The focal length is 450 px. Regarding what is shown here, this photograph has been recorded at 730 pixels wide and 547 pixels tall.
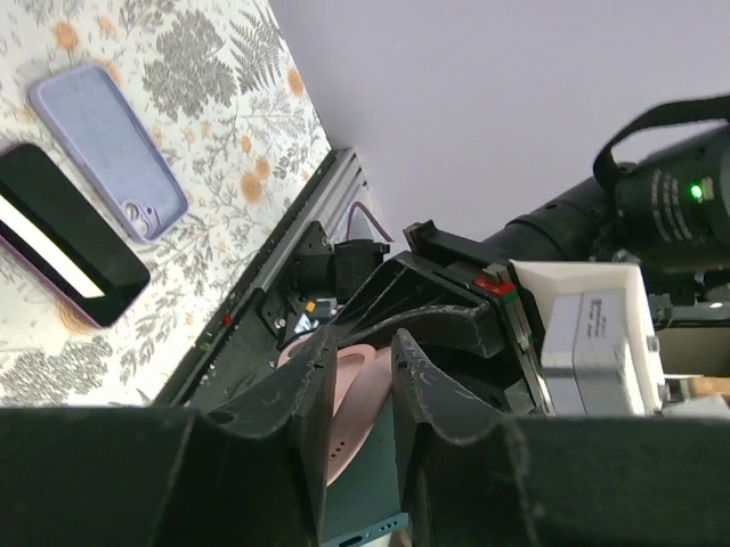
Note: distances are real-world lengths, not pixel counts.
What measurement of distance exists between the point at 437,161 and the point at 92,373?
2.071 feet

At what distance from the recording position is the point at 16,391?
316mm

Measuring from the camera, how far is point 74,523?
0.096 ft

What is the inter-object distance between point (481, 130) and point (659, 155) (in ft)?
1.91

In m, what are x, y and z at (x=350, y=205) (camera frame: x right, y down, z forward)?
(-0.029, -0.131, 0.810)

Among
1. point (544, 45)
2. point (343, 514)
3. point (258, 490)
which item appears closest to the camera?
point (258, 490)

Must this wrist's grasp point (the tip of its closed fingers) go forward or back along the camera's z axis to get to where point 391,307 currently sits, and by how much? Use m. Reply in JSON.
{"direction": "forward", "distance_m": 0.088}

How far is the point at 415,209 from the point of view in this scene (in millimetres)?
888

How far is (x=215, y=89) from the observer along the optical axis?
519mm

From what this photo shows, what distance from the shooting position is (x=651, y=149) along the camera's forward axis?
2.180 feet

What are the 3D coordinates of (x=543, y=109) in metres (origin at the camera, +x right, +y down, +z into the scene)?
(0.275, -0.261, 0.687)

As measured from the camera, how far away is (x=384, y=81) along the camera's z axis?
725 mm

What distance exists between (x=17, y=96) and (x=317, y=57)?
48.7 cm

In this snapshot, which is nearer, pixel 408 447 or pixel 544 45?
pixel 408 447

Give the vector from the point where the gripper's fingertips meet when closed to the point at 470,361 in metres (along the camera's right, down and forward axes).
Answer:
(0.050, 0.020, 0.057)

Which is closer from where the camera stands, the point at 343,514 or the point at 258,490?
the point at 258,490

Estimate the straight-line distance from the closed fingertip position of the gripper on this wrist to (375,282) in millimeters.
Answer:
112

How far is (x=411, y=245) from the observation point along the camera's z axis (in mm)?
253

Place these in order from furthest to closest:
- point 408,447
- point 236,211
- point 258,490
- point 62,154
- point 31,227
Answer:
point 236,211 → point 62,154 → point 31,227 → point 408,447 → point 258,490

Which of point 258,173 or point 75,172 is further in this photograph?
point 258,173

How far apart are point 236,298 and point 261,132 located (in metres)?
0.23

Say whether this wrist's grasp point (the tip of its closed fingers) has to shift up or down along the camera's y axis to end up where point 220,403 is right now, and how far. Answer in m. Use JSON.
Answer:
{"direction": "down", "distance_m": 0.121}

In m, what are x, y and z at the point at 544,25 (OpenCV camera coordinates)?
(0.246, -0.349, 0.609)

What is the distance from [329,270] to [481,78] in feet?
1.27

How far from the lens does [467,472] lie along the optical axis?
47 millimetres

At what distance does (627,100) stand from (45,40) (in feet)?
2.31

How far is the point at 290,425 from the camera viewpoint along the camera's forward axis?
0.07 m
